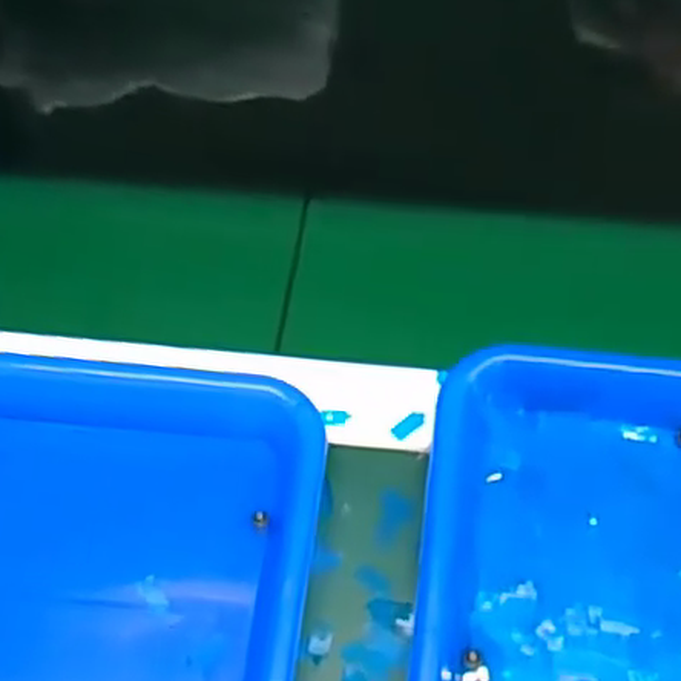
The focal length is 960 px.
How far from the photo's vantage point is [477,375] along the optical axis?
15.42 inches

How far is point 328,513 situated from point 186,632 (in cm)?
7.4

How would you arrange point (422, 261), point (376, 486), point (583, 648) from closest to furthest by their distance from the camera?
1. point (583, 648)
2. point (376, 486)
3. point (422, 261)

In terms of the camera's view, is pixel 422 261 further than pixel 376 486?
Yes

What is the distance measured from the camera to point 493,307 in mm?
743

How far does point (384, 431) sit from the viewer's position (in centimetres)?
41.1

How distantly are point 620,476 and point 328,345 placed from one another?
38.4 centimetres

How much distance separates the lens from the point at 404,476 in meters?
0.401

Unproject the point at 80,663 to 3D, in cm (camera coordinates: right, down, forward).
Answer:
(-9.7, 12.1, 35.7)

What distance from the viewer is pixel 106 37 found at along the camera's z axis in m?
0.776

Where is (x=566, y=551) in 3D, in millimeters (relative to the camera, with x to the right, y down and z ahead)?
(89, 83, 372)

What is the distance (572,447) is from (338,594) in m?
0.114

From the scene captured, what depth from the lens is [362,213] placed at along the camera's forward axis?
74.7cm

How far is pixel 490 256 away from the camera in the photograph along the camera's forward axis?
744mm

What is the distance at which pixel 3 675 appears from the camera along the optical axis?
0.355 meters

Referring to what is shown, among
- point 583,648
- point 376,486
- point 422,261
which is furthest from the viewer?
point 422,261

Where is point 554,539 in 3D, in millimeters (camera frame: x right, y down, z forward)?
(85, 79, 375)

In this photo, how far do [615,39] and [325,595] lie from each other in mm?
665

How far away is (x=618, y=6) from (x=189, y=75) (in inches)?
14.67

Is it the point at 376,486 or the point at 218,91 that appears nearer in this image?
the point at 376,486

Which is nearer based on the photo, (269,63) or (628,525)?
(628,525)

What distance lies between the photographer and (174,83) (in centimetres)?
80.8

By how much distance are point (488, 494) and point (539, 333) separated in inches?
14.53
